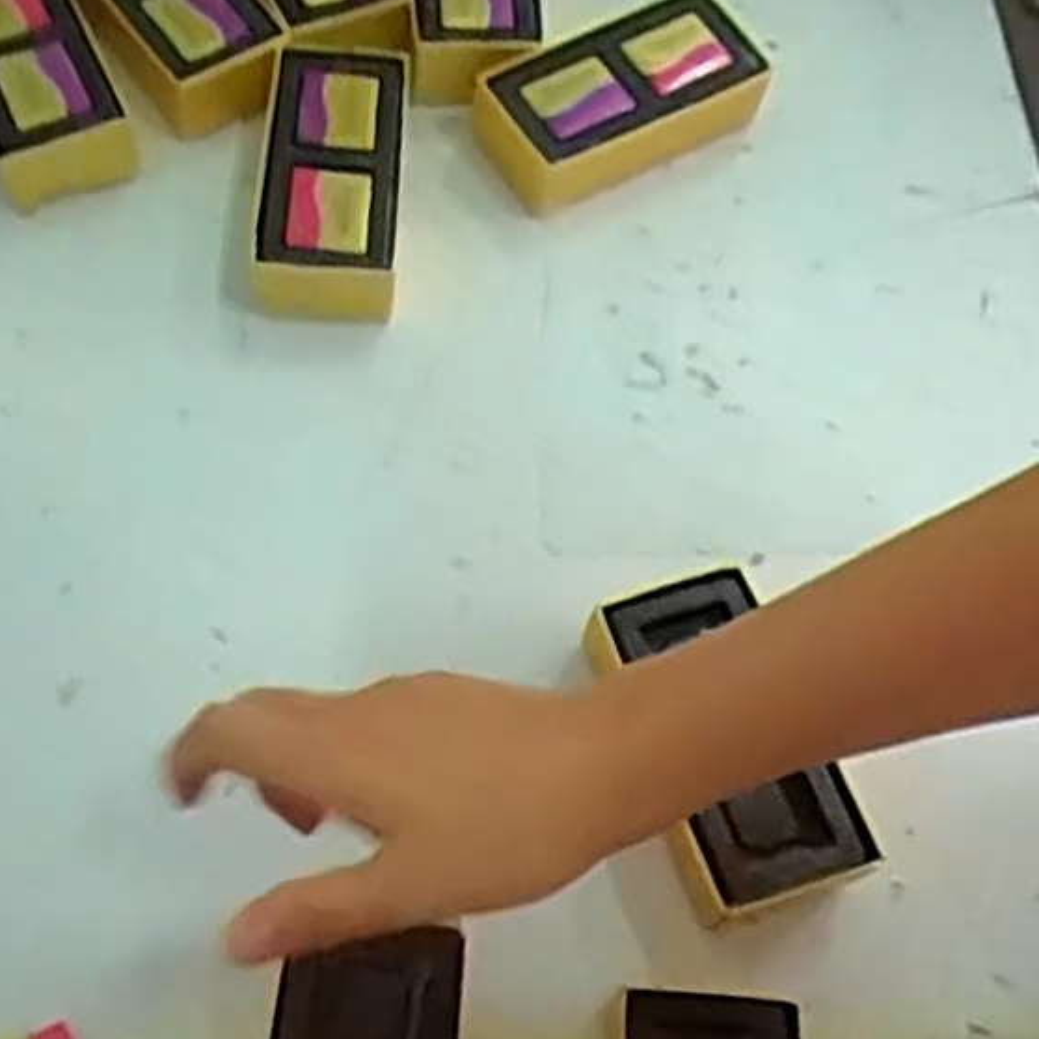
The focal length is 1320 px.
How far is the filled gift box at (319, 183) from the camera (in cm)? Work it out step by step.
Edges: (333, 48), (315, 320)
Real span ~ 11.1 cm
Span in the image = sqrt((333 - 315)**2 + (320 - 48)**2) = 273 px
Distance = focal length * real span / span in the image = 1320 * 11.1 / 273 = 53.7 cm
